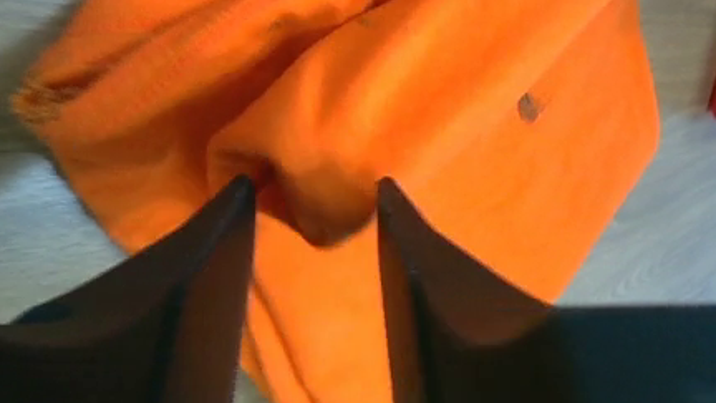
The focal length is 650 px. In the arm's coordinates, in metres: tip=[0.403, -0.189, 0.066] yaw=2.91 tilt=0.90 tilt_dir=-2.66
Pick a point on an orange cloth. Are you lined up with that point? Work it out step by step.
Orange cloth: pixel (428, 29)
Going straight down, the gripper lands at: (297, 182)
Offset right in the picture: about 0.051 m
Offset up in the picture: about 0.028 m
Picture right, in the arm's axes = (cos(yaw), sin(yaw)) = (cos(2.91), sin(2.91)) = (-0.973, 0.230)
Picture up, in the arm's axes = (-sin(yaw), cos(yaw)) = (-0.230, -0.973)
Move = offset right * picture right + offset up * picture up = 0.051 * (-0.973, 0.230) + 0.028 * (-0.230, -0.973) = (-0.056, -0.016) m
New position = tip + move = (0.403, -0.189) + (-0.056, -0.016) = (0.347, -0.205) m
Length of the move = sqrt((-0.056)^2 + (-0.016)^2) = 0.058 m
Lined up (within 0.02 m)? 0.058 >= 0.02, so no
